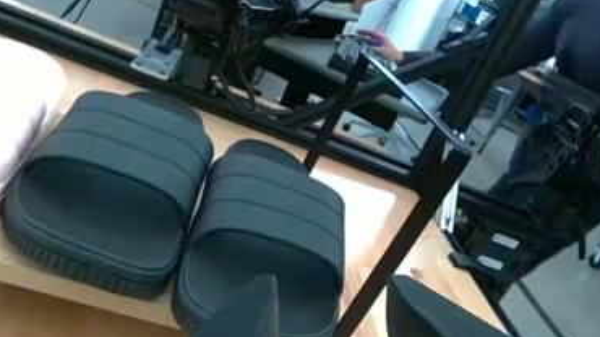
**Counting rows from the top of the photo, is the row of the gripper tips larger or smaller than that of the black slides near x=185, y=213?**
larger

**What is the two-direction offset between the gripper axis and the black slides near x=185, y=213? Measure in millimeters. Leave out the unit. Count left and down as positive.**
(63, 46)

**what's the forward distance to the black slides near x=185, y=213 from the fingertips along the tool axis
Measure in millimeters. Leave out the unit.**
165

